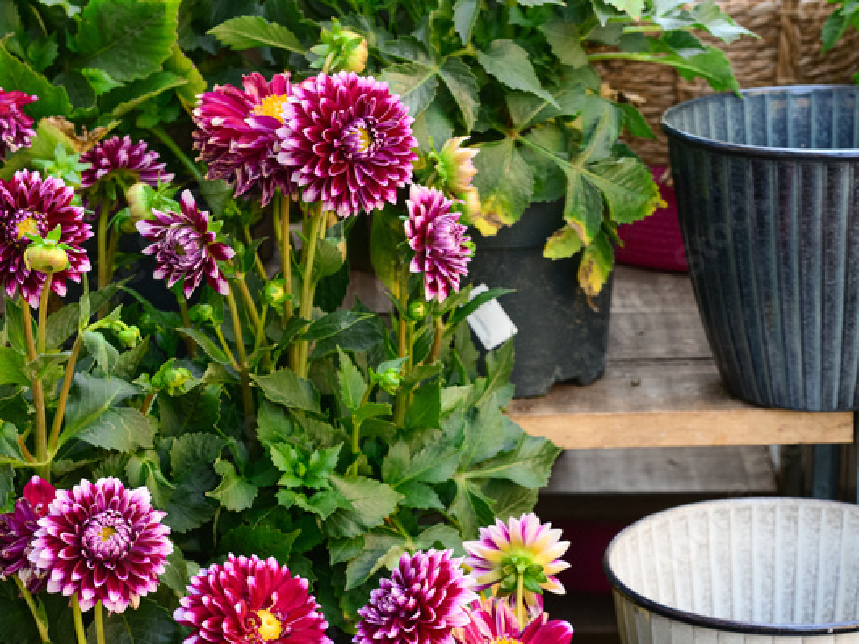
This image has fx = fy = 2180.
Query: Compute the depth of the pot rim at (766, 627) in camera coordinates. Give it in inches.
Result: Somewhere near 54.1 in.
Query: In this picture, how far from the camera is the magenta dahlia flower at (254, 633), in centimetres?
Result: Looks like 115.6 cm.
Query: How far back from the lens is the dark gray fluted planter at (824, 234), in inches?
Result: Its depth is about 58.1 in.
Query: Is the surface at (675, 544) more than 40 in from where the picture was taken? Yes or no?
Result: yes
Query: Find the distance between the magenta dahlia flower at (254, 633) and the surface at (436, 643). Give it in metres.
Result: The distance is about 0.098 m.
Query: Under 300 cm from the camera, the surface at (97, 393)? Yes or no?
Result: yes
